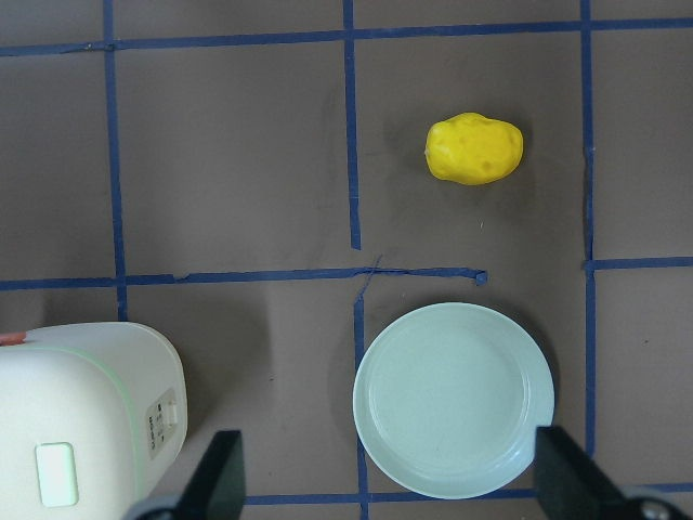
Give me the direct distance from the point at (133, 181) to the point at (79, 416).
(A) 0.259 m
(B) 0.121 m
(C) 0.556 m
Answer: A
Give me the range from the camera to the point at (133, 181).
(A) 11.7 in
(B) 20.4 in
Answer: B
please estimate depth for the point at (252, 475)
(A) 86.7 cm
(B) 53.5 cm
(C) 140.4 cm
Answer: B
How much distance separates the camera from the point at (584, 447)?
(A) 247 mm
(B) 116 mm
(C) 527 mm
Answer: C
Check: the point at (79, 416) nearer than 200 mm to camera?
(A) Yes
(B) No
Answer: B
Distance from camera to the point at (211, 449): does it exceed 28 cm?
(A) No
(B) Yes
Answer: A
